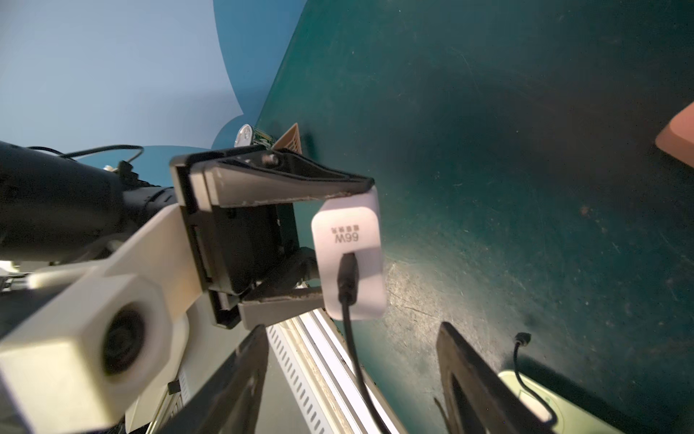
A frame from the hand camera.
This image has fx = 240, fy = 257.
Q1. Can you see whether point <557, 421> or point <385, 142> is farther from the camera? Answer in a sentence.
A1. Of point <557, 421> and point <385, 142>, the one farther from the camera is point <385, 142>.

Q2. Estimate depth: point <380, 339>. Give it in inches. Answer in a sentence.
A2. The camera is separated from point <380, 339> by 12.6 in.

Q3. From the camera, how far is point <619, 230> in inches? Answer in a sentence.
A3. The distance from the camera to point <619, 230> is 8.0 in.

